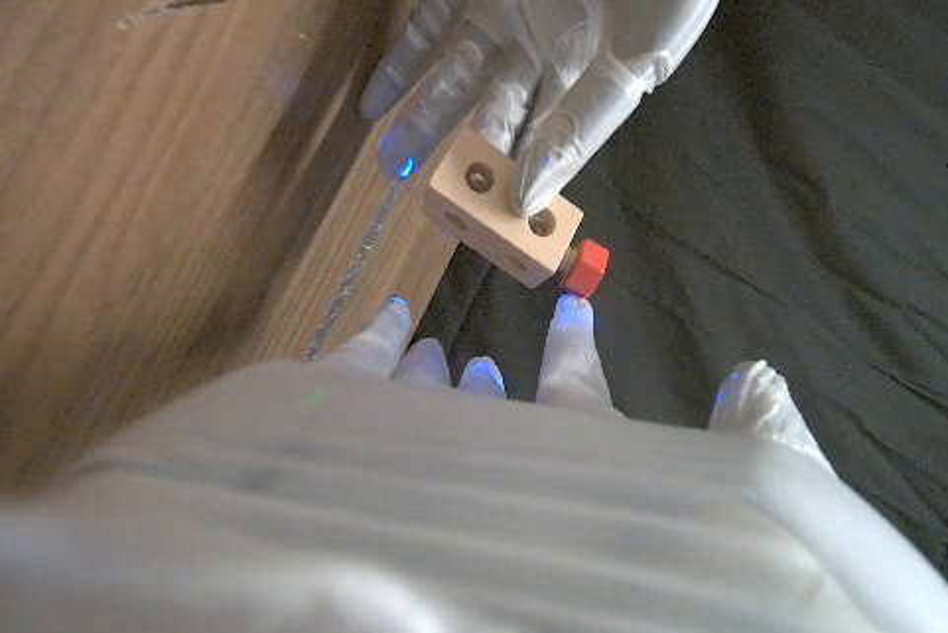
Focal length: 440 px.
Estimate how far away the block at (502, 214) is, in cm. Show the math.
Actual size ≈ 6.2 cm
Endpoints: (434, 162), (562, 259)
Apparent size = √((562 − 434)² + (259 − 162)²) = 161 px
Distance from the camera = focal length × actual size ÷ apparent size = 440 × 6.2 ÷ 161 = 16.9 cm
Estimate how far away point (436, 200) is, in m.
0.17
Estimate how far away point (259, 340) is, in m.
0.25
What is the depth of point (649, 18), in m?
0.16
